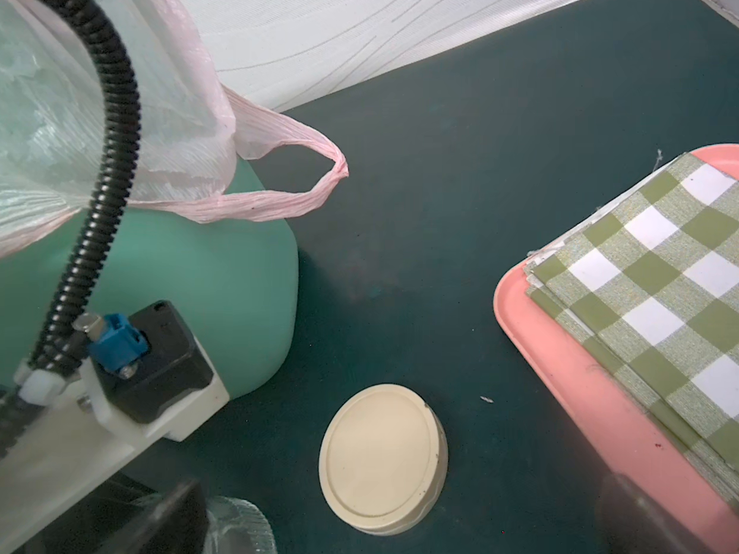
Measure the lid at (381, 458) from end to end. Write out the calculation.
True span ≈ 8.1 cm
Edges: (327, 431), (441, 488)
Span in the image = sqrt((441 - 327)^2 + (488 - 431)^2) = 127 px
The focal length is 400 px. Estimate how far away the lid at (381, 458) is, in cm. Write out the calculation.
Depth = focal length * true span / span in the image = 400 * 8.1 / 127 = 25.5 cm
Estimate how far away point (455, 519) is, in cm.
22.8
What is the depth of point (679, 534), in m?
0.069
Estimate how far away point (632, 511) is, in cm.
8.1
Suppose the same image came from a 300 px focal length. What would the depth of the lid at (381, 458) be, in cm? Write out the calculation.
Depth = focal length * true span / span in the image = 300 * 8.1 / 127 = 19.1 cm
